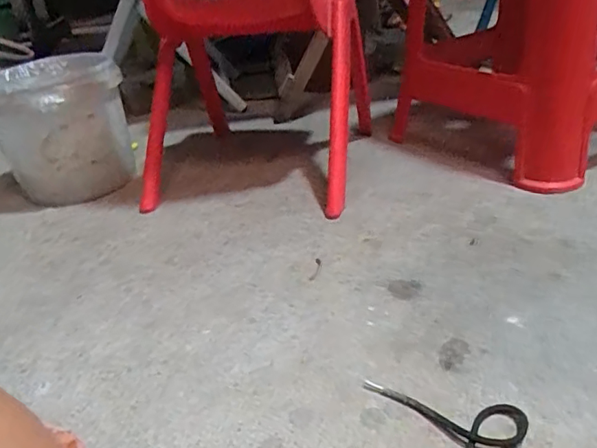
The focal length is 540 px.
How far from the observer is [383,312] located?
60.2cm

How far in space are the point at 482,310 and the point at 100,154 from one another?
0.671 m

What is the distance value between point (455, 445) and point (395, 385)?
0.270ft

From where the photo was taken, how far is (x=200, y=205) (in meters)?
0.862

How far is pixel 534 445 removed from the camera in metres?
0.436

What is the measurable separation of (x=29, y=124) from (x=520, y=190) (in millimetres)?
737

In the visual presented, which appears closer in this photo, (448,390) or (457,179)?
(448,390)

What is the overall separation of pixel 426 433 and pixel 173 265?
413 millimetres

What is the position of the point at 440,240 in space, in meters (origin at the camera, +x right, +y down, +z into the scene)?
(0.189, 0.022, 0.713)

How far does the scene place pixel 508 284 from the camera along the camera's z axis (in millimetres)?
612

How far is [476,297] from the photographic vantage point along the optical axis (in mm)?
601

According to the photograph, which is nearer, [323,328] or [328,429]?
[328,429]

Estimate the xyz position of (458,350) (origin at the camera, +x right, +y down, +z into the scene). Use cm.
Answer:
(16.0, 12.7, 53.5)

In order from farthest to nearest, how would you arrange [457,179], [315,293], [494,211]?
[457,179] > [494,211] > [315,293]

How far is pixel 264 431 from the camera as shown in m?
0.479

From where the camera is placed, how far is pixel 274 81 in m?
1.236

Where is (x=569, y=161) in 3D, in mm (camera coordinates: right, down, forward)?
(497, -115, 979)

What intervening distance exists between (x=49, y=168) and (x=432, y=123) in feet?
2.307

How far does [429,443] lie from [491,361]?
115 mm

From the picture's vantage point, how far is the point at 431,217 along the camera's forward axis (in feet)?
2.507

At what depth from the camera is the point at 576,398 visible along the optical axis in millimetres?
468

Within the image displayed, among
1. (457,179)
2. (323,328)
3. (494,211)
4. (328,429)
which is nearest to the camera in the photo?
(328,429)

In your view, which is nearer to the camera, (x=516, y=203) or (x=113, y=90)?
(x=516, y=203)
